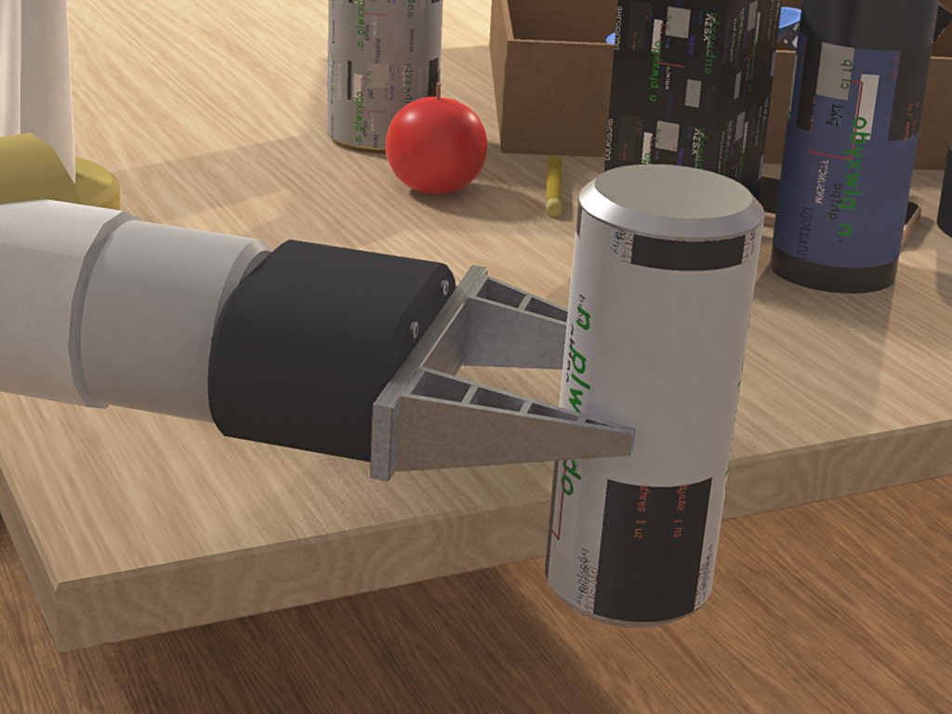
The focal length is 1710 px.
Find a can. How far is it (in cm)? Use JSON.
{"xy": [655, 382], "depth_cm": 48.5}
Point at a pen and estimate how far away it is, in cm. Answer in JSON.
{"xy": [554, 187], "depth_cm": 103.7}
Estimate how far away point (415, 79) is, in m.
1.098
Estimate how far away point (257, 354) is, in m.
0.500
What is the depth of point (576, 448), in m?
0.491
